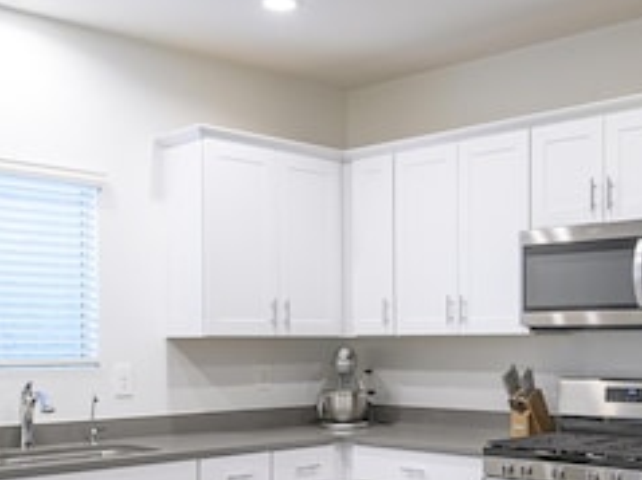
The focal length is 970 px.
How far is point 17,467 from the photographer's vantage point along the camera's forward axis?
11.3ft

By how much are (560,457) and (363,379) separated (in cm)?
183

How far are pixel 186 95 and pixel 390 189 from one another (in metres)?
1.04

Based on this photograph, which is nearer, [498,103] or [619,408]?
[619,408]

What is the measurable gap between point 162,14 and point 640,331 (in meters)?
2.35

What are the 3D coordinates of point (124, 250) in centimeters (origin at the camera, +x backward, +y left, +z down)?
(-447, 86, 6)

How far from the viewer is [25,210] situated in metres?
4.20

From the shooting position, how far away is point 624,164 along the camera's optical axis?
372 centimetres

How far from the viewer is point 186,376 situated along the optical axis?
4602mm

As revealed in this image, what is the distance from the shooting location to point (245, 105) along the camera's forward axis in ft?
16.3

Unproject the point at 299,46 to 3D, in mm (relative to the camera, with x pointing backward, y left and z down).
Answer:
(-4642, 82, -878)

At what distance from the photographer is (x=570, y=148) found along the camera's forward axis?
3915mm

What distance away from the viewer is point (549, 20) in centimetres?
416

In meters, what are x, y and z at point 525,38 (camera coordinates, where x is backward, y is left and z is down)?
(-4.43, -0.93, -0.91)

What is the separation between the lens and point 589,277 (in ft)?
12.3

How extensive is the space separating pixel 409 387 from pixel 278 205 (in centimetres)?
117

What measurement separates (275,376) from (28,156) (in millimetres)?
1567

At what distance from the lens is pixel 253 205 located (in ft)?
15.0

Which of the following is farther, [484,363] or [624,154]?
[484,363]

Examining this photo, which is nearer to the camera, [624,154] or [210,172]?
[624,154]

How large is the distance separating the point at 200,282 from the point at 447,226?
1133 mm
